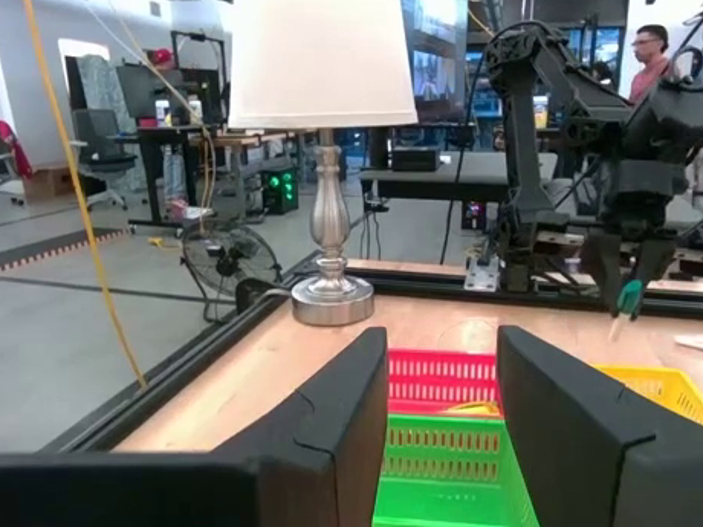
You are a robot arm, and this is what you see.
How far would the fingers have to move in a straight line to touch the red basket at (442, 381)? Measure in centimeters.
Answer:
The gap is 44.3 centimeters.
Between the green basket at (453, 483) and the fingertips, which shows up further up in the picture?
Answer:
In the picture, the fingertips appear further up.
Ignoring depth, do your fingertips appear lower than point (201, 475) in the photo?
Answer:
No.
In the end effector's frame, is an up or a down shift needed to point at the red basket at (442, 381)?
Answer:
Move the gripper down.
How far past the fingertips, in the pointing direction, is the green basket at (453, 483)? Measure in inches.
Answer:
I'd say 8.8 inches.
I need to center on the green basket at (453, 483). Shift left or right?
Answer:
From what I can see, right.
